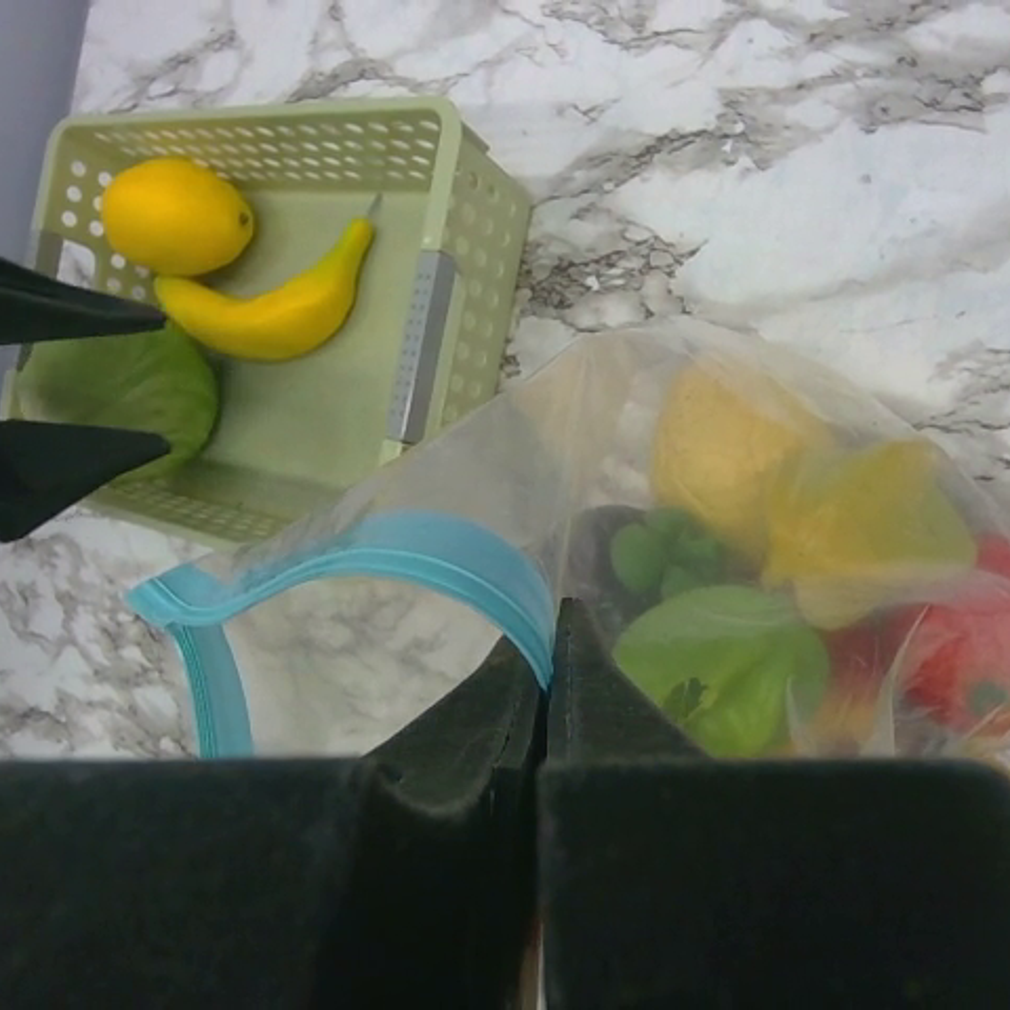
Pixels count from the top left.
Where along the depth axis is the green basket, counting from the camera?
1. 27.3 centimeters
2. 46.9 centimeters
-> 2
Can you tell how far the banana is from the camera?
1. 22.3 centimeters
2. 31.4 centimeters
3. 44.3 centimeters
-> 3
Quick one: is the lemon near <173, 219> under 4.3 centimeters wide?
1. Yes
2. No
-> 2
